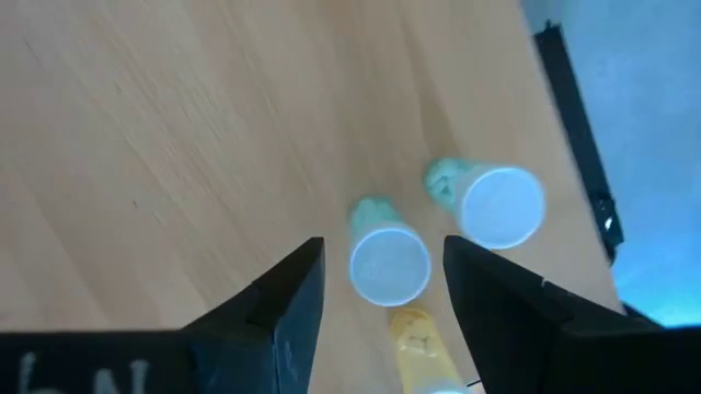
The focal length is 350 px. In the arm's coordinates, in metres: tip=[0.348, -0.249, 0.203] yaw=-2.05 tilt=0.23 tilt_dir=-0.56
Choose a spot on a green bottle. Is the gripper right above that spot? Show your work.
Green bottle: pixel (386, 261)
Going straight down, the gripper lands at: (381, 254)
Offset right in the image ~ 0.001 m
Offset up in the image ~ -0.002 m
Image right, in the arm's axes = (cos(yaw), sin(yaw)) = (cos(-2.05), sin(-2.05)) = (-0.461, -0.887)
Image up, in the arm's axes = (-sin(yaw), cos(yaw)) = (0.887, -0.461)
Move = offset right * image right + offset up * image up = 0.001 * (-0.461, -0.887) + (-0.002) * (0.887, -0.461) = (-0.002, 0.000) m
New position = tip + move = (0.348, -0.249) + (-0.002, 0.000) = (0.346, -0.249) m
Length of the move = sqrt((-0.002)**2 + 0.000**2) = 0.002 m
Lined up (within 0.02 m)? 0.002 < 0.02, so yes
